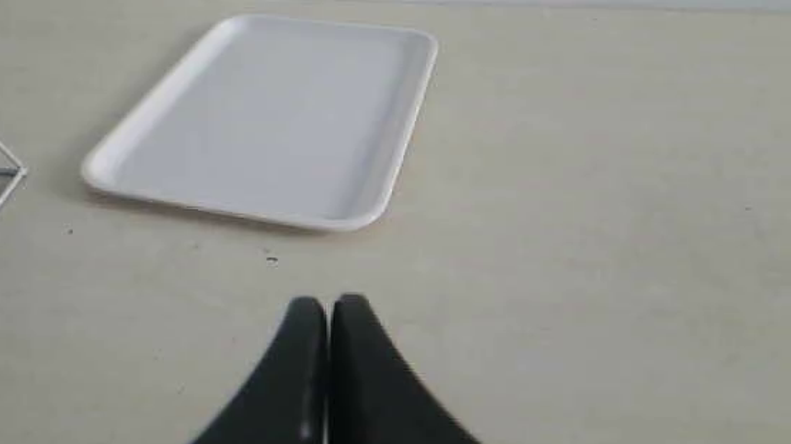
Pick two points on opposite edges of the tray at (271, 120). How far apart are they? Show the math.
True span ≈ 19.6 cm
Opposite edges: (145, 92), (411, 138)
Apparent span = sqrt((411 - 145)^2 + (138 - 92)^2) = 270 px
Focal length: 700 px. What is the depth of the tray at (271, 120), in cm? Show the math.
Distance = focal length * true span / apparent span = 700 * 19.6 / 270 = 50.8 cm
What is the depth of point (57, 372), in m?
0.330
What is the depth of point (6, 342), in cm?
34.5
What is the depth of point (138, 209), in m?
0.424
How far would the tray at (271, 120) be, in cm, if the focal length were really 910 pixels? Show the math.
Distance = focal length * true span / apparent span = 910 * 19.6 / 270 = 66.1 cm
